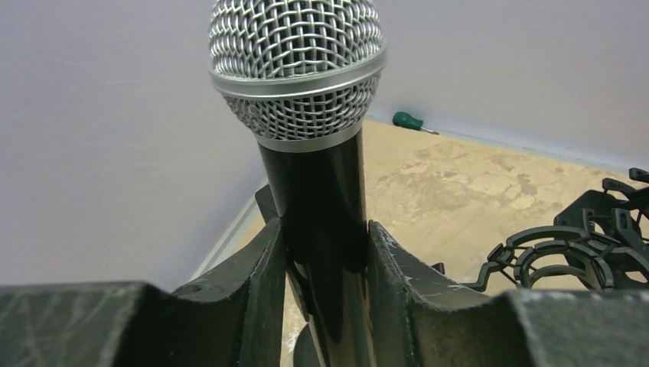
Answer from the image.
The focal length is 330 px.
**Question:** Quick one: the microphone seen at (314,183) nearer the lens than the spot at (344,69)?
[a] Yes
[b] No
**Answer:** [b]

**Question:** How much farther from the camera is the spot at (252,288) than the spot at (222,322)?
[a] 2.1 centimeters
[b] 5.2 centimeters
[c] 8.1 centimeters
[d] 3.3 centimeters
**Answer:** [a]

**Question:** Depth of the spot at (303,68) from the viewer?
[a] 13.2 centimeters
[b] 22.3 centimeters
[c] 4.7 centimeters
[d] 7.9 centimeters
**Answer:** [d]

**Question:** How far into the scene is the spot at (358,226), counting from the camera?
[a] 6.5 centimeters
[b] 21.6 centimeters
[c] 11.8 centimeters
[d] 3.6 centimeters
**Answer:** [c]

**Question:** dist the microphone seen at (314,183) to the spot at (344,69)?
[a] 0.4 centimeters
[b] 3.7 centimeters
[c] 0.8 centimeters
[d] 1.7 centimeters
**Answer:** [b]

